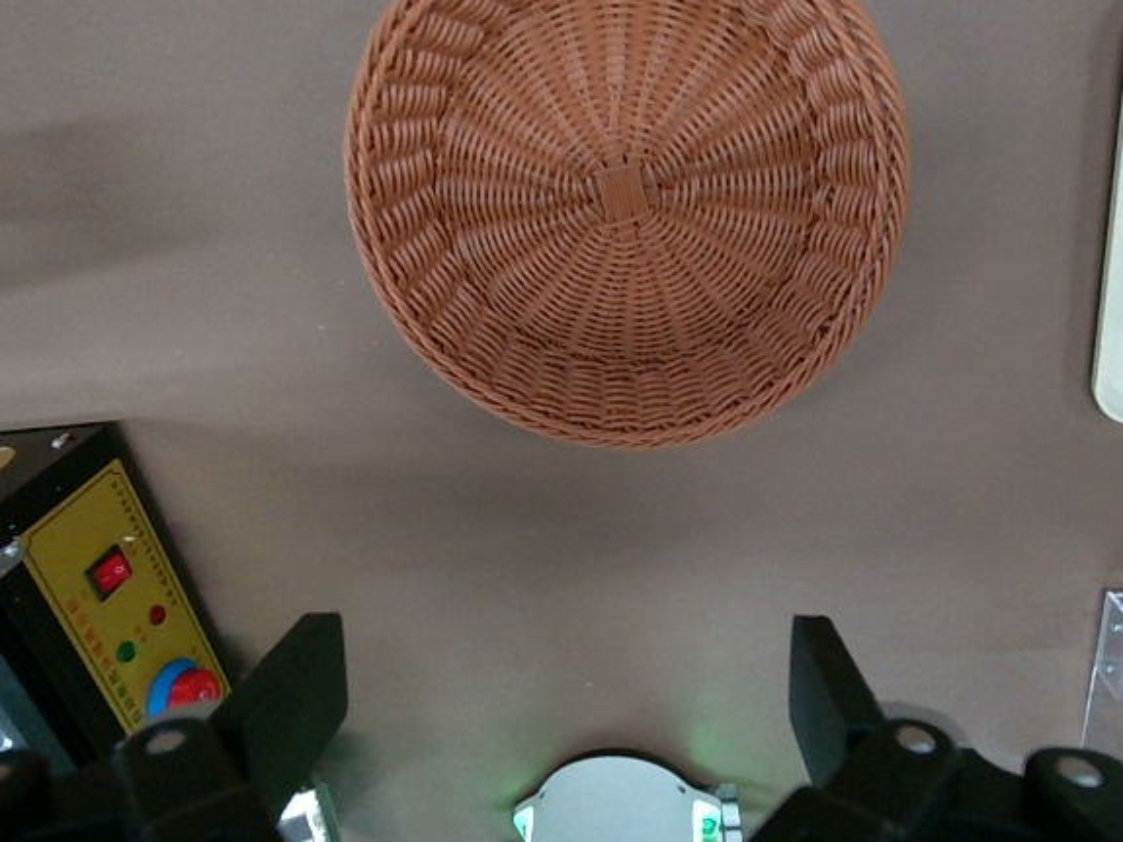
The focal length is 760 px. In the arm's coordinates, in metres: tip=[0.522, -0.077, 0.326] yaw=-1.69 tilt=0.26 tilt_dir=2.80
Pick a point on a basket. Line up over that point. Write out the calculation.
Basket: pixel (627, 170)
Spot straight below the gripper: (637, 254)
Gap right in the picture ≈ -0.005 m
Gap up in the picture ≈ 0.049 m
Picture right, in the arm's axes = (cos(yaw), sin(yaw)) = (cos(-1.69), sin(-1.69)) = (-0.119, -0.993)
Picture up, in the arm's axes = (-sin(yaw), cos(yaw)) = (0.993, -0.119)
Move = gap right * picture right + gap up * picture up = -0.005 * (-0.119, -0.993) + 0.049 * (0.993, -0.119) = (0.049, -0.001) m
New position = tip + move = (0.522, -0.077) + (0.049, -0.001) = (0.571, -0.078) m
Length of the move = sqrt(0.049^2 + (-0.001)^2) = 0.049 m
Already lined up (within 0.02 m)? 0.049 >= 0.02, so no
